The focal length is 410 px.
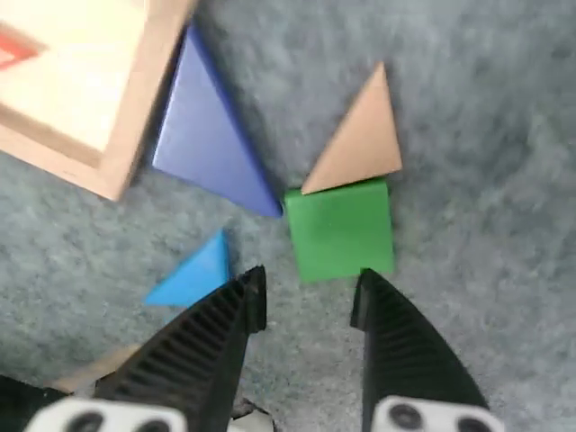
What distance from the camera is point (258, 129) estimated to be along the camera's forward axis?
0.453ft

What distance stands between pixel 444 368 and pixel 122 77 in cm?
12.1

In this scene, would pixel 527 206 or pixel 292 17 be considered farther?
pixel 527 206

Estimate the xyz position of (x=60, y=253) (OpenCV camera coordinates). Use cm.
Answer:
(-8.9, 1.7, 16.5)

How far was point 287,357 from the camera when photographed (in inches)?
7.24

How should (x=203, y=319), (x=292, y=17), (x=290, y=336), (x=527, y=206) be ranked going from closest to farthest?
(x=203, y=319)
(x=292, y=17)
(x=527, y=206)
(x=290, y=336)

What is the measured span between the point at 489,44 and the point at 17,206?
6.81 inches

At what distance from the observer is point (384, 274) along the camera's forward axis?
16.2 cm

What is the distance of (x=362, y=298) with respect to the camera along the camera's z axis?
117 mm

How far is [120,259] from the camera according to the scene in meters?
0.165

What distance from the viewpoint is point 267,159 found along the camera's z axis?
0.468ft

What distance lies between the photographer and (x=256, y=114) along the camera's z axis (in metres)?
0.136

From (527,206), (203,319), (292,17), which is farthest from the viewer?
(527,206)

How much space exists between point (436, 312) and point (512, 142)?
73mm

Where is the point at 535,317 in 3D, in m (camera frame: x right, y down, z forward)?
(0.103, 0.043, 0.168)

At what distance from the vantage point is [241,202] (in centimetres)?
14.1

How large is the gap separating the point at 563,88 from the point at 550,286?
77 mm

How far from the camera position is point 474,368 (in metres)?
0.182

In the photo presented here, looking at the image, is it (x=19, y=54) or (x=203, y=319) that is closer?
(x=203, y=319)

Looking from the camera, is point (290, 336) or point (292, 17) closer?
point (292, 17)

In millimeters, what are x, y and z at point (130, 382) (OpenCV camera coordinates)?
(-30, 34, 81)

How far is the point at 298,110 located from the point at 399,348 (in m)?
0.080

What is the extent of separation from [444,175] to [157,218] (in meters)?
0.106
